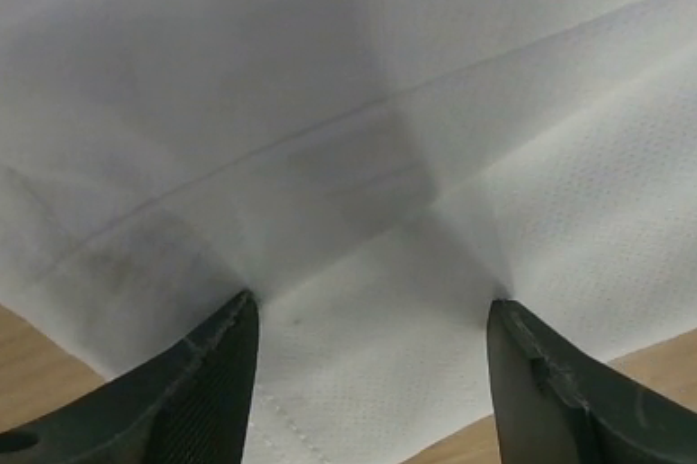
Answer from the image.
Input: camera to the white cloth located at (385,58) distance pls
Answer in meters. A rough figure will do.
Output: 0.12 meters
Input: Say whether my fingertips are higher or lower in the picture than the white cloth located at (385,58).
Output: lower
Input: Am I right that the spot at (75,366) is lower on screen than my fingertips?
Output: yes
